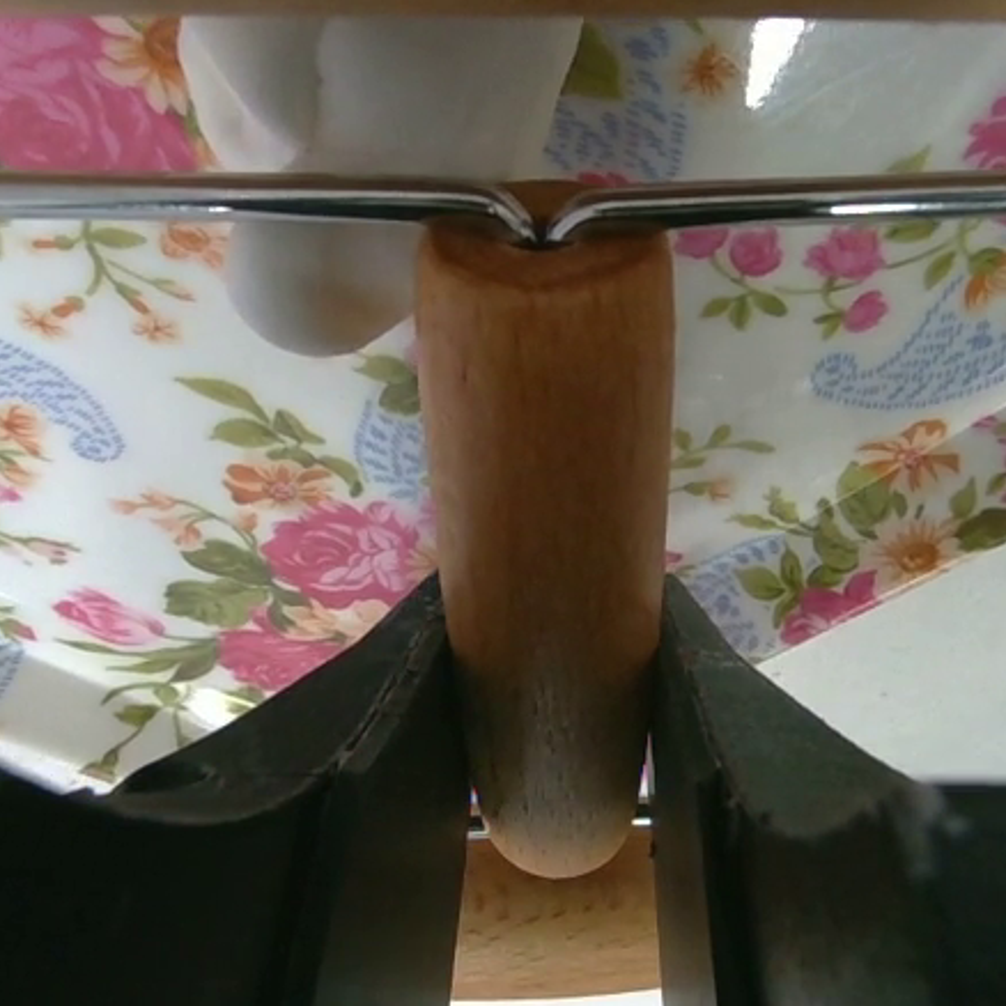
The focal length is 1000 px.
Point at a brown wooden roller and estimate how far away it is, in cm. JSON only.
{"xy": [543, 320], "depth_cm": 8.4}
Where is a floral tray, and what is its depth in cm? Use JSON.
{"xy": [44, 511], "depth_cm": 17.0}
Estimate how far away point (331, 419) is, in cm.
15.2
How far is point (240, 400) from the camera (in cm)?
15.0
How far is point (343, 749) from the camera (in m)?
0.080
